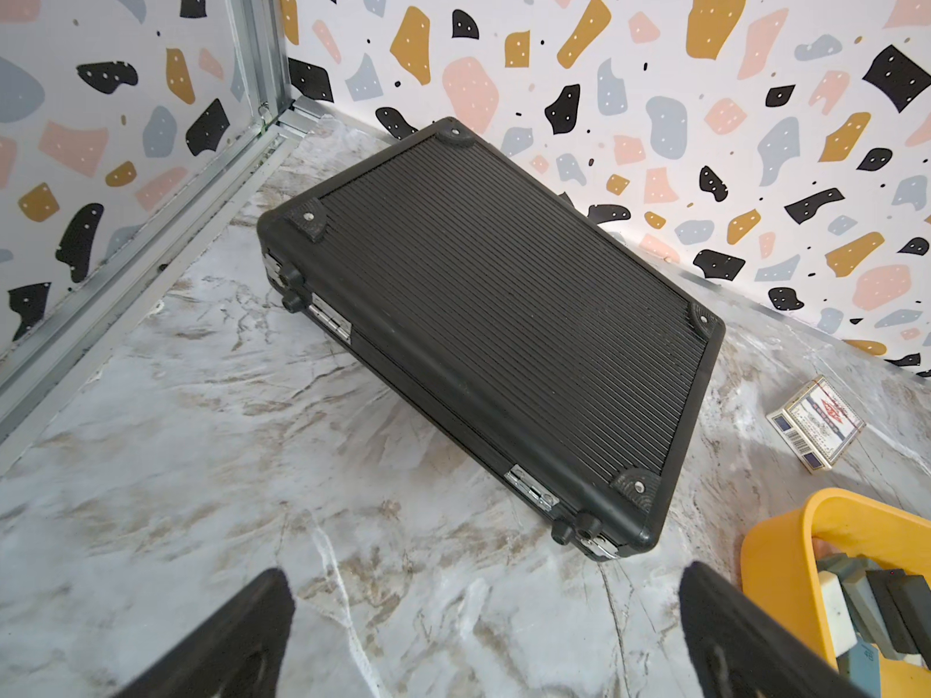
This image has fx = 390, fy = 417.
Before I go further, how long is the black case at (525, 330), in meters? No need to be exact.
About 0.29 m
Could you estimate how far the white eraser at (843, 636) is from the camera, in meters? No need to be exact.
About 0.25 m
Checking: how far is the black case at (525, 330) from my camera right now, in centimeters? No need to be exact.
About 26 cm
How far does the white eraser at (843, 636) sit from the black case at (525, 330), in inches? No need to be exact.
About 11 in
